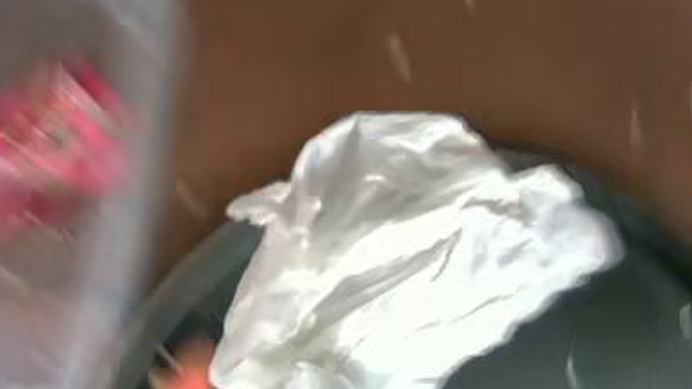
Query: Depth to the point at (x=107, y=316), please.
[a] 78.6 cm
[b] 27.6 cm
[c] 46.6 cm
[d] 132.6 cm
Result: b
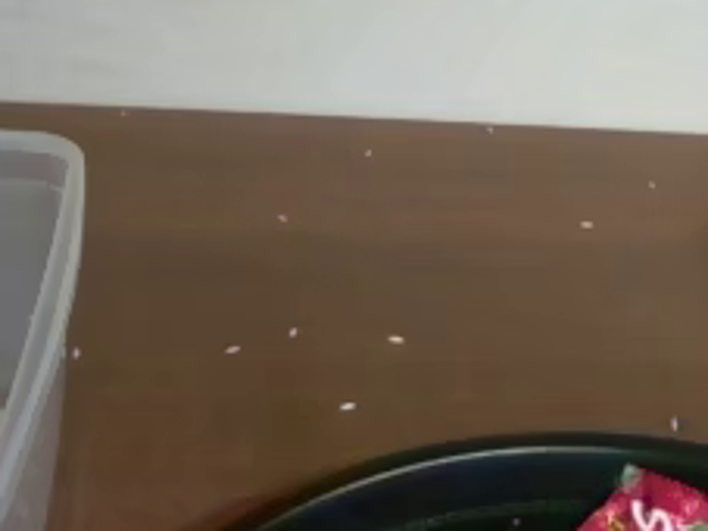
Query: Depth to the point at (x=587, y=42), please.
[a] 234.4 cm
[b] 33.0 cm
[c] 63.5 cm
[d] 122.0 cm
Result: c
